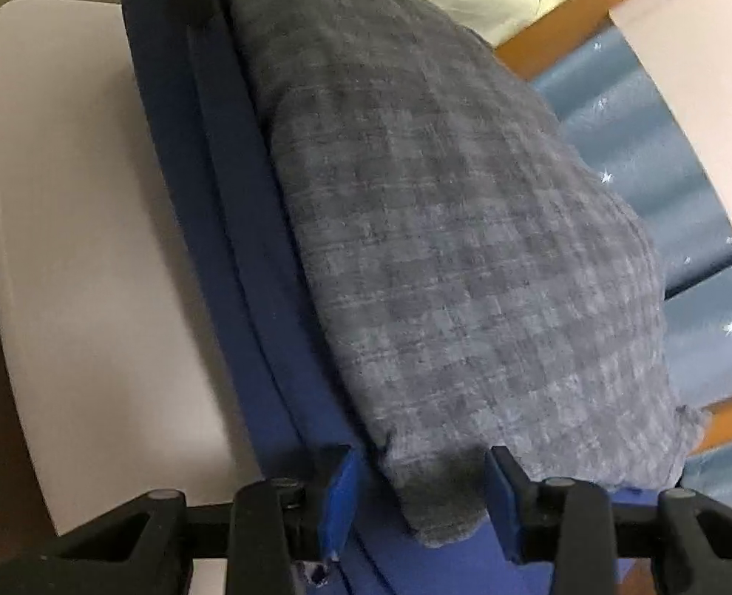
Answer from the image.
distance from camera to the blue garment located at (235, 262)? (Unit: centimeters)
16.8 centimeters
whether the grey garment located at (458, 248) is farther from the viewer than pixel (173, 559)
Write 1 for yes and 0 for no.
1
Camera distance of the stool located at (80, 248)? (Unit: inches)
7.6 inches
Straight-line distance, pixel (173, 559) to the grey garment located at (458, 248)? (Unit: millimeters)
134 millimeters
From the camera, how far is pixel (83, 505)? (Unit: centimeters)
16.2 centimeters
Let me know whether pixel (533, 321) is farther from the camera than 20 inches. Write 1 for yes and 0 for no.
0
